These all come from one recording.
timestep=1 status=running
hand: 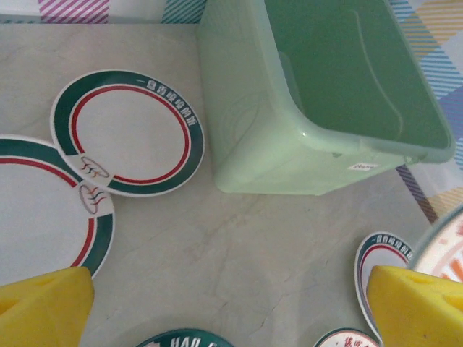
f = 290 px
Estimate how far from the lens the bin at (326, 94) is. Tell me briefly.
About 0.458 metres from the camera.
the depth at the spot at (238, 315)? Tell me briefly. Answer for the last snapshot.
It's roughly 0.332 metres from the lens.
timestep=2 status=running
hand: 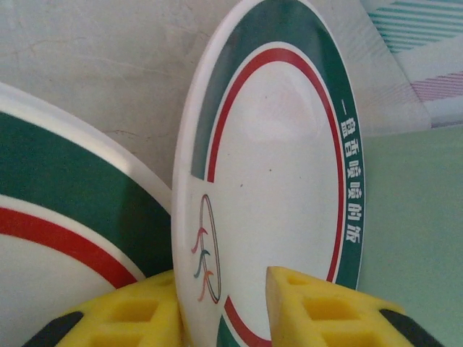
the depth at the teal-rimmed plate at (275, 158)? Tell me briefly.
Around 0.136 metres.
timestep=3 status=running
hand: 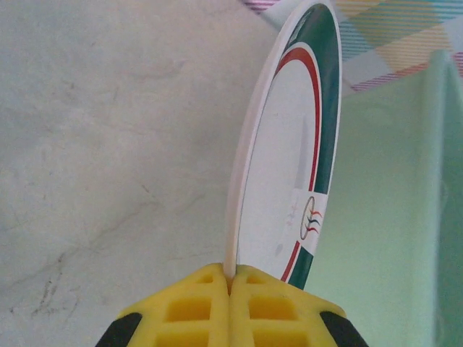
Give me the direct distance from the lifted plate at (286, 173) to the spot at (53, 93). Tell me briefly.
About 0.187 metres.
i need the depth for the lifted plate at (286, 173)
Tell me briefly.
Its depth is about 0.194 metres.
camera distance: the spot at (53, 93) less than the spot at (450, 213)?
yes
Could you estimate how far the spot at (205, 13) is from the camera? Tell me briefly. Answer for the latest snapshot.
That's 0.323 metres.
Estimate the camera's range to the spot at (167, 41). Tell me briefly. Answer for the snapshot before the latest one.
I'd say 0.099 metres.
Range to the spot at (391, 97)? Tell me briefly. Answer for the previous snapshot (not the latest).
About 0.316 metres from the camera.
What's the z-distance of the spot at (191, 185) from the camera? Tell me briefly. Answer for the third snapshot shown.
Depth: 0.299 metres.
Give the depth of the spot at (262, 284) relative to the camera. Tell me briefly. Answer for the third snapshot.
It's roughly 0.077 metres from the lens.
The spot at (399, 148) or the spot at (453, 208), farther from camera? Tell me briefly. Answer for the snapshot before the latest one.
The spot at (399, 148), it's more distant.
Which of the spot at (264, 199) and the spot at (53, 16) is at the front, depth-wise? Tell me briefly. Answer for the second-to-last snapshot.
the spot at (53, 16)
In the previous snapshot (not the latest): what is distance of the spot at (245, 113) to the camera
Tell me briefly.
Its depth is about 0.116 metres.
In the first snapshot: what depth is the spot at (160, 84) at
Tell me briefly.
Roughly 0.398 metres from the viewpoint.
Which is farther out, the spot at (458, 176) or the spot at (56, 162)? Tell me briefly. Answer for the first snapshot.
The spot at (458, 176) is deeper.
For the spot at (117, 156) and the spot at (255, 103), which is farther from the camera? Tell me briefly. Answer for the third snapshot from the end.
I'd go with the spot at (117, 156).
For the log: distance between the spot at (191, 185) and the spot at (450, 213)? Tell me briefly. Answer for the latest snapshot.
The distance is about 0.376 metres.
